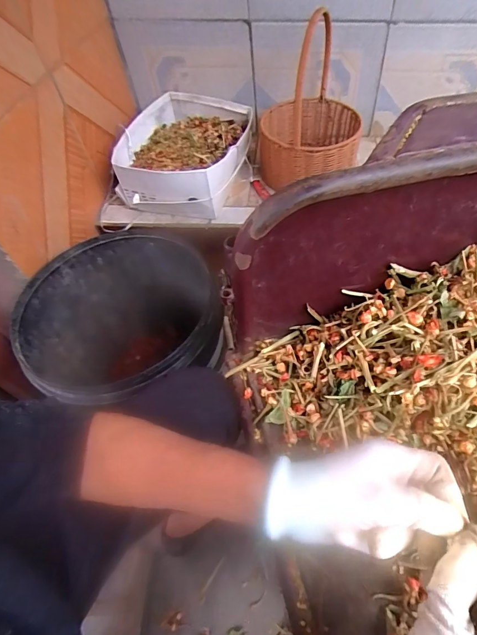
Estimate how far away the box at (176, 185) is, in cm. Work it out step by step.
Opposite edges: (111, 156), (247, 155)
Real size ≈ 30.5 cm
Size in the image = sqrt((247 - 111)^2 + (156 - 155)^2) = 136 px
Focal length ≈ 370 px
Distance from the camera = focal length * real size / size in the image = 370 * 30.5 / 136 = 83.0 cm
